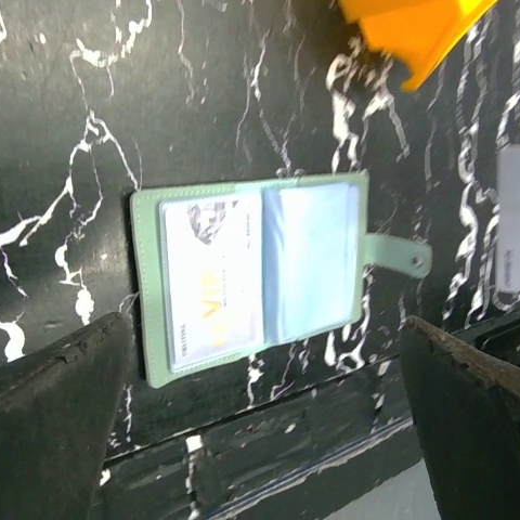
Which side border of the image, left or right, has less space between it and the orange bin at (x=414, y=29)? Right.
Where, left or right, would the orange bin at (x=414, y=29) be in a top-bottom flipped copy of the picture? Right.
